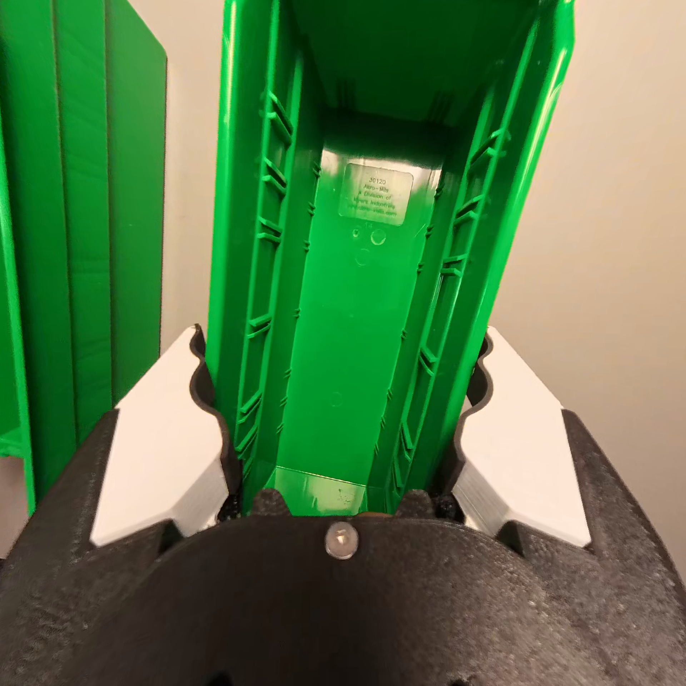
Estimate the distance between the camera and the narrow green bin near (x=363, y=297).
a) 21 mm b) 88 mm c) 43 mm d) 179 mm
d
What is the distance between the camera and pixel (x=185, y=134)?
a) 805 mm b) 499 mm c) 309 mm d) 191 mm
d
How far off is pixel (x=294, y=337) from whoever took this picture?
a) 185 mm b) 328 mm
a
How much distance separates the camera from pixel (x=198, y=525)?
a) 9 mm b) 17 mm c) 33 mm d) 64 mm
d
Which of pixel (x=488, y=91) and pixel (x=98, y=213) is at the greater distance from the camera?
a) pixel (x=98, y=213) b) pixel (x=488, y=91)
a
